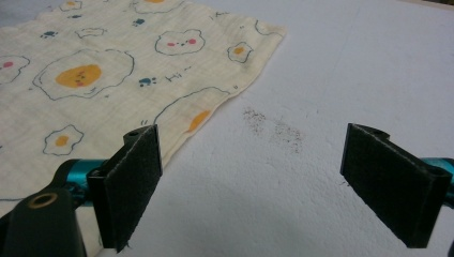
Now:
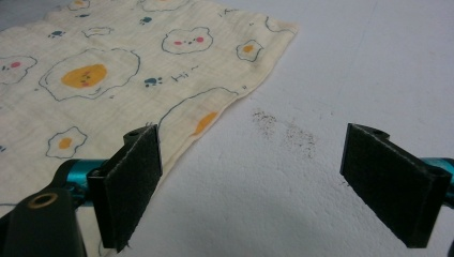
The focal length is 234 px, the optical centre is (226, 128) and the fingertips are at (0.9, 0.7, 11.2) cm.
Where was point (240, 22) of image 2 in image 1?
[231, 25]
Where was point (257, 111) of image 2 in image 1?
[248, 110]
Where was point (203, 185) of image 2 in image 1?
[198, 179]
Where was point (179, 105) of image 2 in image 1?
[173, 104]
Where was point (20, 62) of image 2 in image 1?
[13, 62]
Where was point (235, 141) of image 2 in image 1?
[226, 138]
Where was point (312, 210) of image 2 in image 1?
[299, 200]
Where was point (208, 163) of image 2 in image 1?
[201, 158]
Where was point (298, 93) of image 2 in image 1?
[286, 93]
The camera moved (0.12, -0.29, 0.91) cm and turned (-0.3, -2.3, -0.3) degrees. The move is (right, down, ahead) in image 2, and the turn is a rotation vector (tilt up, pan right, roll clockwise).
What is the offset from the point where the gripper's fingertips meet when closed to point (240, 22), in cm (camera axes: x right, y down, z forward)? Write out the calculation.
In image 1: (231, 25)
Lens distortion: small
Corrected for the turn = (231, 25) rotated by (0.3, 2.3, 0.3) degrees = (241, 23)
Disparity in x = 241 - 240 = 1 px, too small to triangulate
Estimated depth ~ 26.3 cm
Right of the camera = (x - centre x) * depth / focal length = (240 - 226) * 26.3 / 234 = 1.6 cm
Down from the camera = (y - centre y) * depth / focal length = (22 - 128) * 26.3 / 234 = -11.9 cm
Offset = (right, down, depth) - fingertips = (1.6, -11.9, 26.3) - (0.9, 0.7, 11.2) = (0.7, -12.6, 15.1) cm
Is that point where the fingertips would close? no
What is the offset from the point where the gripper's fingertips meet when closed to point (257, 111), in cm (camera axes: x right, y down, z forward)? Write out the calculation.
In image 1: (248, 110)
Lens distortion: small
Corrected for the turn = (248, 110) rotated by (0.3, 2.3, 0.3) degrees = (258, 109)
Disparity in y = 109 - 111 = -2 px, too small to triangulate
Estimated depth ~ 17.6 cm
Right of the camera = (x - centre x) * depth / focal length = (257 - 226) * 17.6 / 234 = 2.3 cm
Down from the camera = (y - centre y) * depth / focal length = (111 - 128) * 17.6 / 234 = -1.3 cm
Offset = (right, down, depth) - fingertips = (2.3, -1.3, 17.6) - (0.9, 0.7, 11.2) = (1.4, -2.0, 6.4) cm
Is that point where the fingertips would close? no
